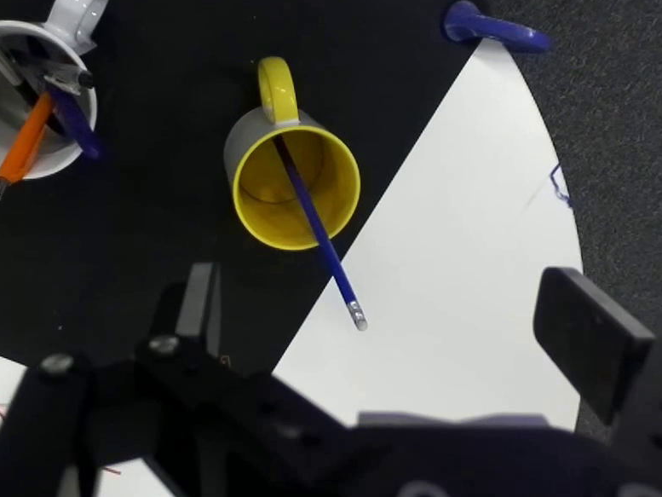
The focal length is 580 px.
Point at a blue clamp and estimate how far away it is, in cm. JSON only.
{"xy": [469, 25], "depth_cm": 42.8}
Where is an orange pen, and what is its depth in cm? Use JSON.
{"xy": [18, 161], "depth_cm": 33.2}
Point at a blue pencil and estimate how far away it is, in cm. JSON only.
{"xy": [290, 165], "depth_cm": 40.6}
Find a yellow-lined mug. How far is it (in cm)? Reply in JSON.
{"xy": [264, 198], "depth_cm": 45.9}
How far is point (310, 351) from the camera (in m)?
0.52
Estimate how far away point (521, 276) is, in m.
0.53
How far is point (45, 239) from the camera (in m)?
0.46
